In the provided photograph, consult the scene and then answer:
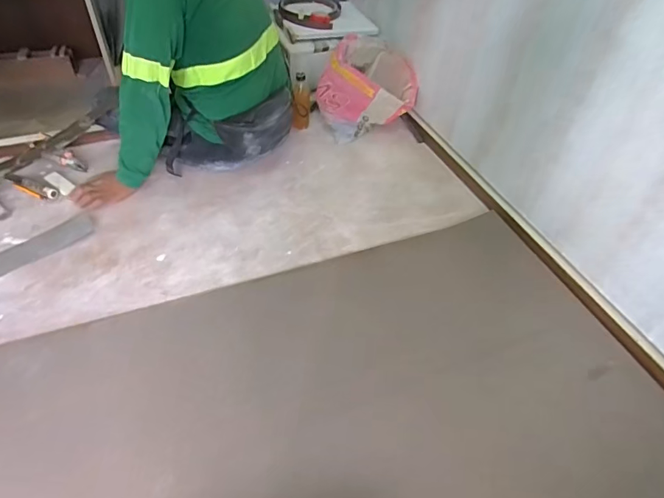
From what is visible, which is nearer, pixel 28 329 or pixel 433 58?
pixel 28 329

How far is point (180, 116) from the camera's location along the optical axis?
3.921 feet

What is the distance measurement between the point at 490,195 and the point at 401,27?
0.718 metres

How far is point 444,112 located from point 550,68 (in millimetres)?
414

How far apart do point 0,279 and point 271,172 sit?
73.6 centimetres

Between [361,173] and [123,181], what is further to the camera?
[361,173]

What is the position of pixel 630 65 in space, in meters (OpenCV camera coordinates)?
(0.540, -0.333, 0.816)

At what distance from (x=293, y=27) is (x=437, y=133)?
0.615 m

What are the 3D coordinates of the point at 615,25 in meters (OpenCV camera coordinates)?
(0.518, -0.409, 0.824)

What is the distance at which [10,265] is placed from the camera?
39.67 inches

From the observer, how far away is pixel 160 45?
3.133ft

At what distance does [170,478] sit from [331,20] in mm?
1458

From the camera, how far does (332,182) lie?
1312 millimetres

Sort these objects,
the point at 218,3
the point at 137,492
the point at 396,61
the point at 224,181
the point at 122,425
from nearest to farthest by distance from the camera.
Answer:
1. the point at 137,492
2. the point at 122,425
3. the point at 218,3
4. the point at 224,181
5. the point at 396,61

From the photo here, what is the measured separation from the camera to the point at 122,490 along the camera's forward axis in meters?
0.720

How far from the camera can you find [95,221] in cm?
111.0

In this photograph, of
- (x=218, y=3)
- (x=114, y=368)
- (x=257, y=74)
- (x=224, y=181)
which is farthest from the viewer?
(x=224, y=181)

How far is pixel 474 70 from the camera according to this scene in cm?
120.2

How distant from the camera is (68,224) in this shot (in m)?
1.103

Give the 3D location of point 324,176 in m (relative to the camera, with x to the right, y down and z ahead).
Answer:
(-0.026, -0.220, 1.337)

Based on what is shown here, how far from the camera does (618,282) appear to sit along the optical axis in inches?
37.80

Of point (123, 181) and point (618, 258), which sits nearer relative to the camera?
point (618, 258)

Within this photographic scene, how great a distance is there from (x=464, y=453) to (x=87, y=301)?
844 mm
